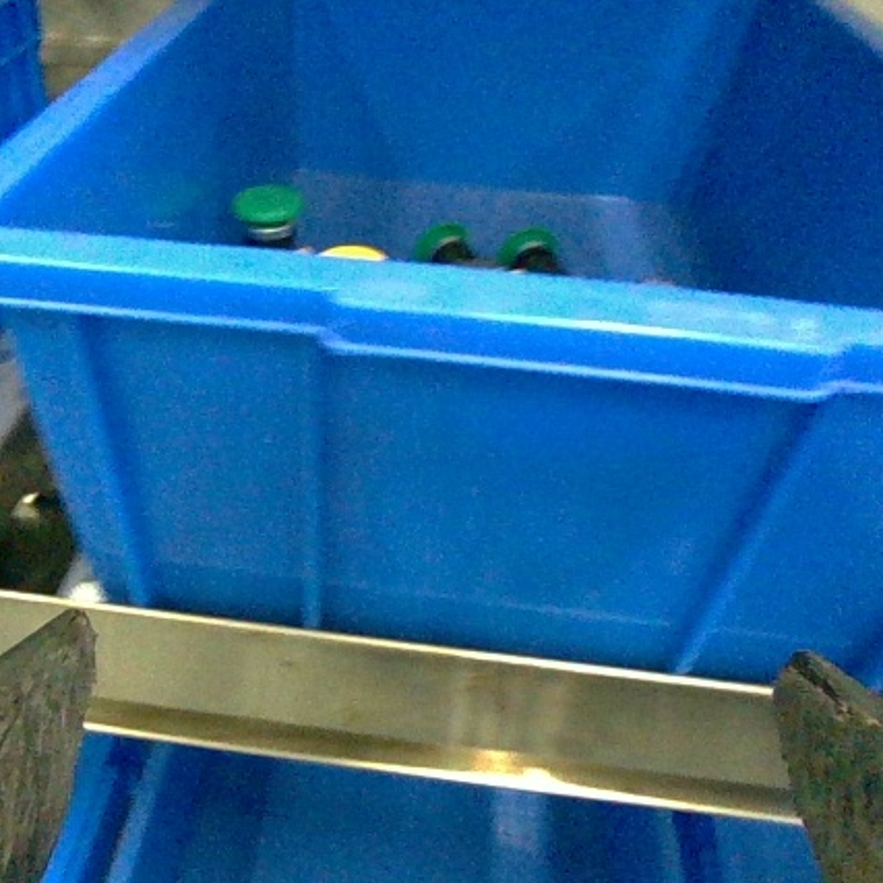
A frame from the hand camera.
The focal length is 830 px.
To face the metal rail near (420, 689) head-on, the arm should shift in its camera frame down.
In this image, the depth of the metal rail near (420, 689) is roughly 11.0 inches.
